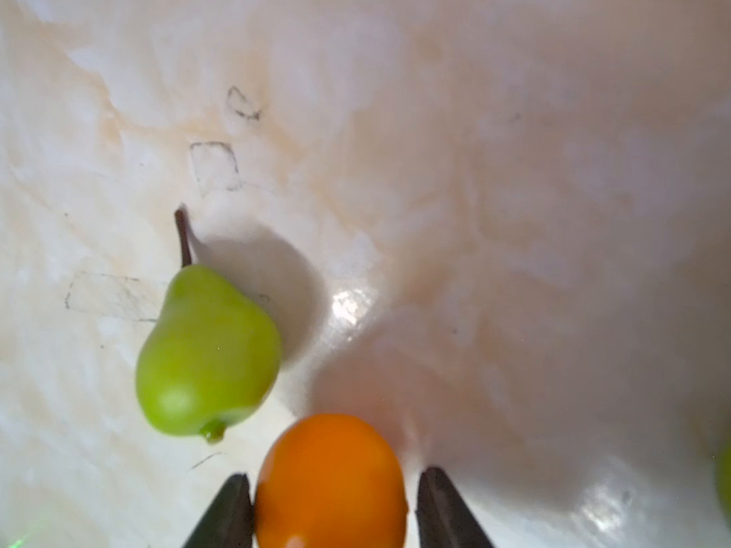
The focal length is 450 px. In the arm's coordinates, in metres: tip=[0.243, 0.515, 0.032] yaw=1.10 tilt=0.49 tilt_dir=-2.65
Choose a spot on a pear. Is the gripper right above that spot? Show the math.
Pear: at (211, 350)
Going straight down, the gripper lands at: (332, 497)
Gap right in the image ≈ -0.020 m
Gap up in the image ≈ 0.031 m
Image right, in the arm's axes = (cos(yaw), sin(yaw)) = (cos(1.10), sin(1.10)) = (0.454, 0.891)
Image up, in the arm's axes = (-sin(yaw), cos(yaw)) = (-0.891, 0.454)
Move = gap right · image right + gap up · image up = -0.020 · (0.454, 0.891) + 0.031 · (-0.891, 0.454) = (-0.037, -0.004) m
New position = tip + move = (0.243, 0.515) + (-0.037, -0.004) = (0.206, 0.511) m
Distance to move = √((-0.037)² + (-0.004)²) = 0.037 m
Lined up (within 0.02 m)? 0.037 ≥ 0.02, so no
